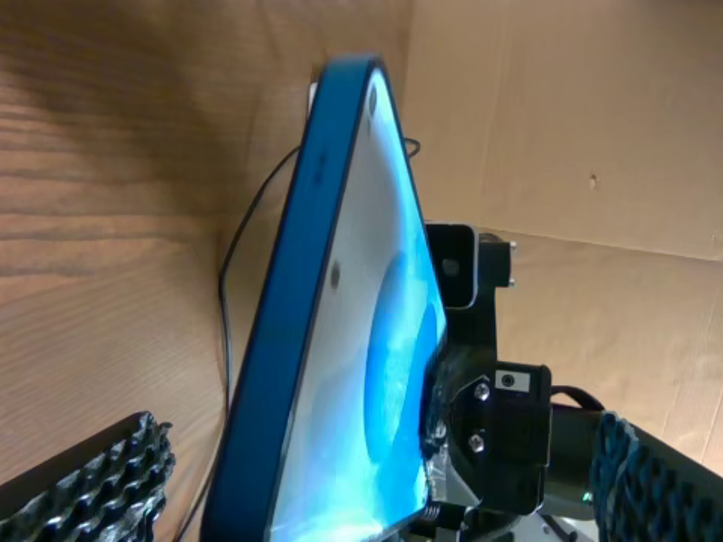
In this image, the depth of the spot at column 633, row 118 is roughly 78.0 cm.
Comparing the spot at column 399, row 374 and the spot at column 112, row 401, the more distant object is the spot at column 112, row 401.
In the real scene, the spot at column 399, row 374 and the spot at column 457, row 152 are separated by 83.6 cm, point to point.
